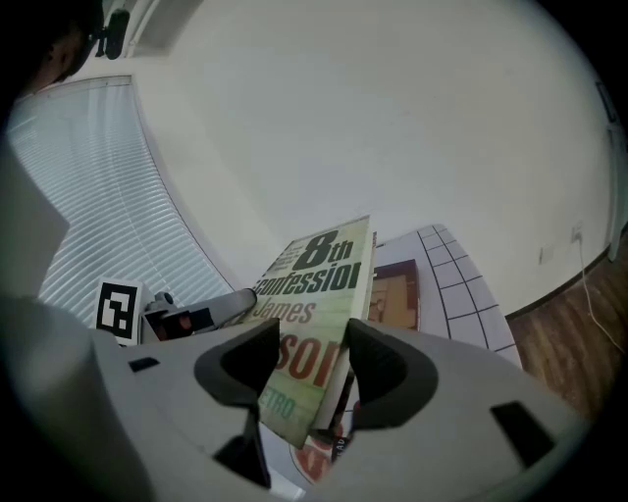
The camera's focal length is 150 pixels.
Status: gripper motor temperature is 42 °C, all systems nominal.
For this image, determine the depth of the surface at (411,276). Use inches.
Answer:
10.2 in.
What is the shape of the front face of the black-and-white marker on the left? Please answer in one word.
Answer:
Square
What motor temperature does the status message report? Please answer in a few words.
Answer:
42 °C
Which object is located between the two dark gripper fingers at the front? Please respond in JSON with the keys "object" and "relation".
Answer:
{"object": "book", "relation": "between the gripper fingers"}
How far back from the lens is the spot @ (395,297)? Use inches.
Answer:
9.5 in.
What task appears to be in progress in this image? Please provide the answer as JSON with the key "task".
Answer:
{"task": "grasping or handling a book with a gripper"}
